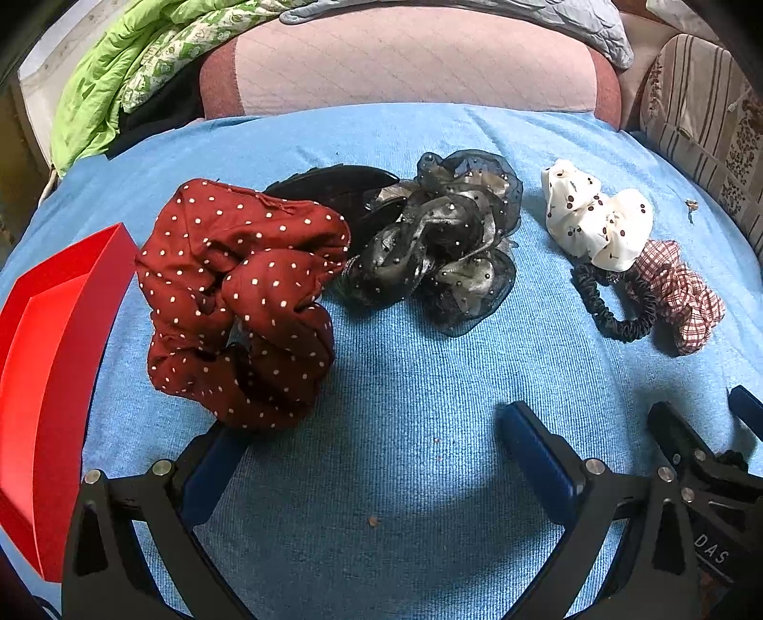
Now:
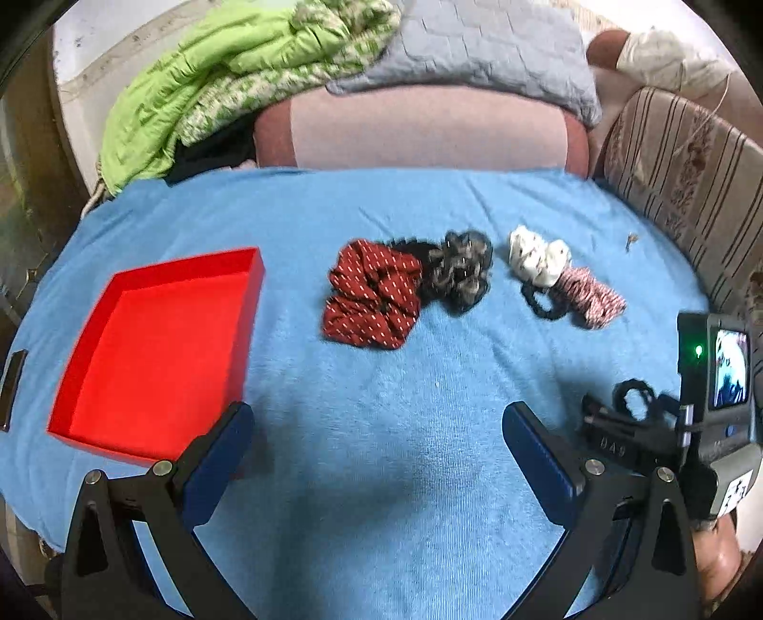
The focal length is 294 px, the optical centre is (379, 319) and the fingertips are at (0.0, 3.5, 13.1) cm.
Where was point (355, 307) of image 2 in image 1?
[179, 341]
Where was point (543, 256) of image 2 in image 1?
[613, 212]
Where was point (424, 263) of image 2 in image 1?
[353, 219]
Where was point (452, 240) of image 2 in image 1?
[433, 170]
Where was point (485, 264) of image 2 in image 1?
[507, 224]
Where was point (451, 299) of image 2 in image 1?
[426, 305]
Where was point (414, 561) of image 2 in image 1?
out of view
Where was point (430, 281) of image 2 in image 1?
[365, 264]
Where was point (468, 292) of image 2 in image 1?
[466, 287]
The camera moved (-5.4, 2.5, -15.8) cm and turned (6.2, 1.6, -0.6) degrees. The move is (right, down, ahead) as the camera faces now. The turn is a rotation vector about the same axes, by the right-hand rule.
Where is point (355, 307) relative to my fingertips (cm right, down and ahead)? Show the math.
In image 1: (179, 341)
Lens distortion: too large to triangulate
Depth by eye: about 24.1 cm
Right of the camera = (x - centre x) * depth / focal length = (355 - 379) * 24.1 / 294 = -2.0 cm
Down from the camera = (y - centre y) * depth / focal length = (307 - 319) * 24.1 / 294 = -1.0 cm
Offset = (right, down, depth) - fingertips = (-2.0, -1.0, 24.1) - (0.0, 3.5, 13.1) = (-2.0, -4.5, 11.0) cm
If I closed now, would that point be between the fingertips? no
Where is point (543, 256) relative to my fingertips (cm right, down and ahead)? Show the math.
In image 1: (613, 212)
Lens distortion: too large to triangulate
Depth by eye: about 28.8 cm
Right of the camera: about 18.4 cm
Down from the camera: about -7.0 cm
Offset = (right, down, depth) - fingertips = (18.4, -7.0, 28.8) - (0.0, 3.5, 13.1) = (18.4, -10.5, 15.7) cm
If I closed now, would that point be between the fingertips? no
